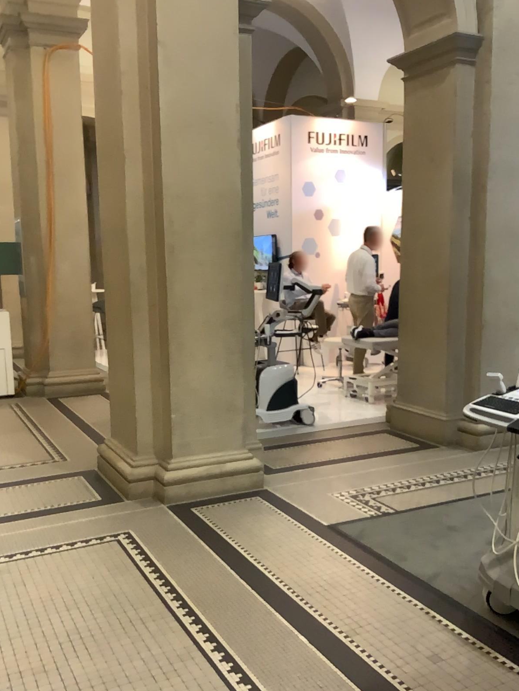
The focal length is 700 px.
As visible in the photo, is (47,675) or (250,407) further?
(250,407)

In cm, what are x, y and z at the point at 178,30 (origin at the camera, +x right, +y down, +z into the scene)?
(-49, -190, 430)

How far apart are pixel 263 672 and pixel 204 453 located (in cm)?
218

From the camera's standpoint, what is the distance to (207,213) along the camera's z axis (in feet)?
14.7

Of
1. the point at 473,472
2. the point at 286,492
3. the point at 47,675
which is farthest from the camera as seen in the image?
the point at 473,472

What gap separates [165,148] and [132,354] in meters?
1.36

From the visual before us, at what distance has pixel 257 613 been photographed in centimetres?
303

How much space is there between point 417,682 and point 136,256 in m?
3.00

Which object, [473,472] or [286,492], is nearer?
[286,492]

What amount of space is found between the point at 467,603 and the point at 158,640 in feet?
4.49

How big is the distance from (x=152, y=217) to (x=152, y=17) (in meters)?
1.16

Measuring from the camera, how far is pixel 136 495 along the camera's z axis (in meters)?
4.54

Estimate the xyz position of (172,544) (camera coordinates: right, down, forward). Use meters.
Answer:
(-0.48, 1.08, 3.77)

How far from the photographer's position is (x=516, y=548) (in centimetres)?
294

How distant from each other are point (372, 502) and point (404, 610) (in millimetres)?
1363

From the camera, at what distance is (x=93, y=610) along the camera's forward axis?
307cm

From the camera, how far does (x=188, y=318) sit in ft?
14.8

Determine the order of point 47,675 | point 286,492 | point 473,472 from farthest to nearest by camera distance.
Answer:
point 473,472 > point 286,492 > point 47,675

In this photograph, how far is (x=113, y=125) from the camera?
4603mm

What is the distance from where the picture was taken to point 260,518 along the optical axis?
414 centimetres

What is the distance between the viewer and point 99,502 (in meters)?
4.44

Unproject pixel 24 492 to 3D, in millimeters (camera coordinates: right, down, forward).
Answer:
(-1556, 973, 4595)
